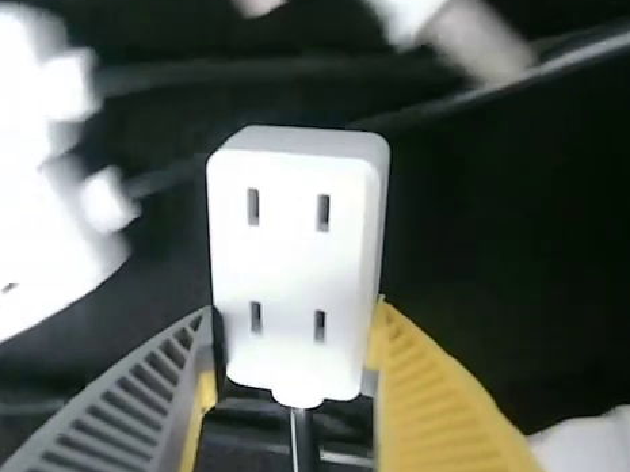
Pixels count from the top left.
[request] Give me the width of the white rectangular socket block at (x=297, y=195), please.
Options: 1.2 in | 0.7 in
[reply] 1.2 in
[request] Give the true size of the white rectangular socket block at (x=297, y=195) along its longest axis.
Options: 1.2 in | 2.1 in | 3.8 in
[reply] 2.1 in
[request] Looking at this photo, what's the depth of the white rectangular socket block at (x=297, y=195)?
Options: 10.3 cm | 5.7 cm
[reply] 10.3 cm
